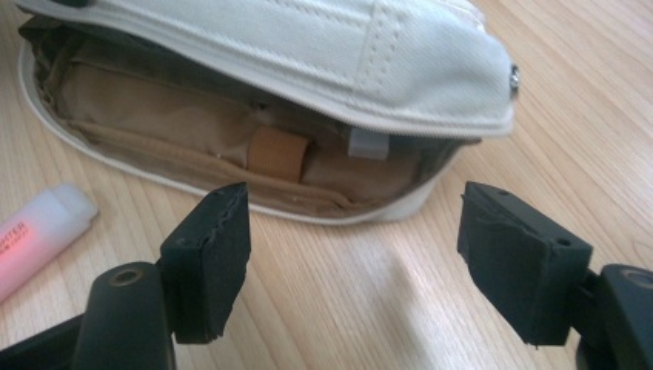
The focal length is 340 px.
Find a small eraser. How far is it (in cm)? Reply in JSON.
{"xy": [368, 142], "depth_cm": 15.0}
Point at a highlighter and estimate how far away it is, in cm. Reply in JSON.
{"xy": [42, 228], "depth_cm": 14.0}
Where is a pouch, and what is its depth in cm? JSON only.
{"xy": [318, 99], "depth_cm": 10.9}
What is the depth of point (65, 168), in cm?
16.5
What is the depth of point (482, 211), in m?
0.085
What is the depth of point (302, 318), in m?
0.138
